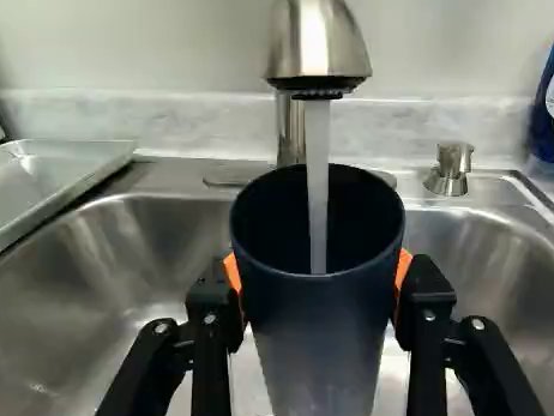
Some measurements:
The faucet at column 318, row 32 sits 11.4 cm from the camera.
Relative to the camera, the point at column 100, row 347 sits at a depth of 41.3 cm.
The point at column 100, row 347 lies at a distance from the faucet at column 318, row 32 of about 46.0 cm.
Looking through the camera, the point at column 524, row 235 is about 27.0 cm away.
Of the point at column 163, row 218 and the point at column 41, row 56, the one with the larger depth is the point at column 41, row 56.
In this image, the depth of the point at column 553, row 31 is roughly 30.9 cm.
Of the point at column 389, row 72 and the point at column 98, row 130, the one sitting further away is the point at column 98, row 130.
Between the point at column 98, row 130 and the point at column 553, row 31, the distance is 68.4 cm.
